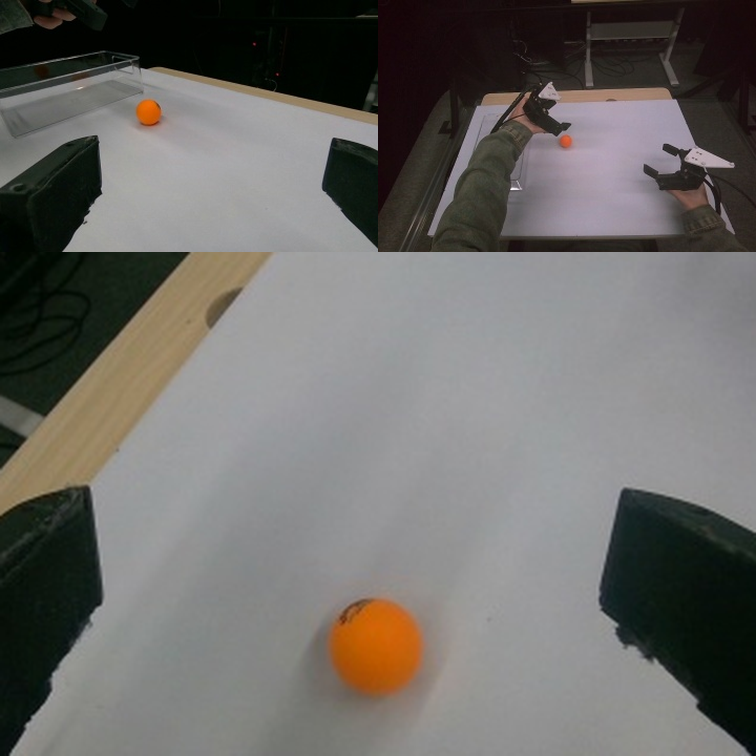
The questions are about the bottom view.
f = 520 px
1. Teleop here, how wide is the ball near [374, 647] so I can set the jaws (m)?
0.039 meters
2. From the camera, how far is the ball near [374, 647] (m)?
0.211 meters
